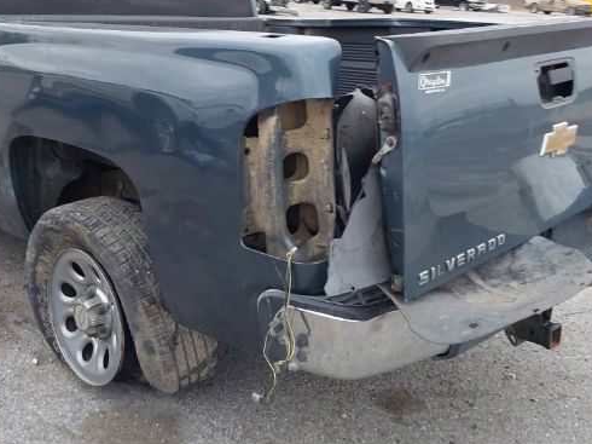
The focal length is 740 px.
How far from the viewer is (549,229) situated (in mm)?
3146

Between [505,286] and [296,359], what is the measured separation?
86 centimetres

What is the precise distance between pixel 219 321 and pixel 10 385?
120cm

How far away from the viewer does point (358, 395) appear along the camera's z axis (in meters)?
3.31

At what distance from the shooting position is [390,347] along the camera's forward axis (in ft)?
7.89

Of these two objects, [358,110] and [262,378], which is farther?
[262,378]

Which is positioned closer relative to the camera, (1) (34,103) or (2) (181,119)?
(2) (181,119)

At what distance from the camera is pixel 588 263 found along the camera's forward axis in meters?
2.91

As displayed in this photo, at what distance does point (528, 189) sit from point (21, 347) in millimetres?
2367

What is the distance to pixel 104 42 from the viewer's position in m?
2.73

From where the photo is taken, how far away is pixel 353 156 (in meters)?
2.56

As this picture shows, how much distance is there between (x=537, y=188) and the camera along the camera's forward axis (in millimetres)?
2851

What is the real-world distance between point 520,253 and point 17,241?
3327mm

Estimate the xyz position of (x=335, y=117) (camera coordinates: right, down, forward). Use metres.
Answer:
(0.13, -0.35, 2.51)

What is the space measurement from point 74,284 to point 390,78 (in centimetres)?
166

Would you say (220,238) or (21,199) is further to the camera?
(21,199)

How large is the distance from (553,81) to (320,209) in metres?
1.12

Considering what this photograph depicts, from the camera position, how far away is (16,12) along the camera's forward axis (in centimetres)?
363

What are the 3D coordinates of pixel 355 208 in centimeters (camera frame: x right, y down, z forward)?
(18, -4, 232)

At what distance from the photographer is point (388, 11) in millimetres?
37479

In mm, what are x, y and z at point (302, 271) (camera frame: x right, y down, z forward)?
(18, 153, 2347)
